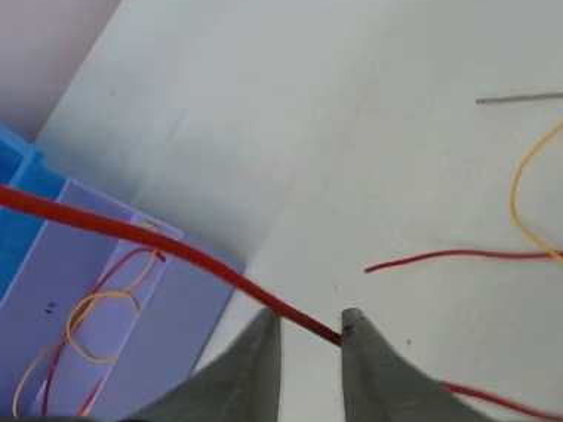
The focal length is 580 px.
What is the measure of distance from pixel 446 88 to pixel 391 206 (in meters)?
0.096

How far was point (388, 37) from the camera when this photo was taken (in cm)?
46.9

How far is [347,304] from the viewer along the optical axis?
38.8 cm

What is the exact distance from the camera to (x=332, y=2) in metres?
0.526

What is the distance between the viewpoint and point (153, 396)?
0.421m

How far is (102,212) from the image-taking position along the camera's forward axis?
21.25 inches

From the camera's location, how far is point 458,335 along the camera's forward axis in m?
0.335

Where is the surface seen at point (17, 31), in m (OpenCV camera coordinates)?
(-0.323, -0.218, 0.742)

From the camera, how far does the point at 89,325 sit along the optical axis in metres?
0.535

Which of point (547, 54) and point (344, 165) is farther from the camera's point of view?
point (344, 165)

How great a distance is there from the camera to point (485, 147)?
1.238ft

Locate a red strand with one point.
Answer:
(131,233)

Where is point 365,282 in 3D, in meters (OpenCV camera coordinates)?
(0.057, 0.048, 0.388)

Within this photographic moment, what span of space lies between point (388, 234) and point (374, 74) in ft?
0.463

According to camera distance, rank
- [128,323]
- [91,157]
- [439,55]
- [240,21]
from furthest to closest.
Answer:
[91,157]
[240,21]
[128,323]
[439,55]

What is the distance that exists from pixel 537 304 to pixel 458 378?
62 millimetres

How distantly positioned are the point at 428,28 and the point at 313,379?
27.7cm

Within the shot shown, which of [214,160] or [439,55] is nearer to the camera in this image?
[439,55]
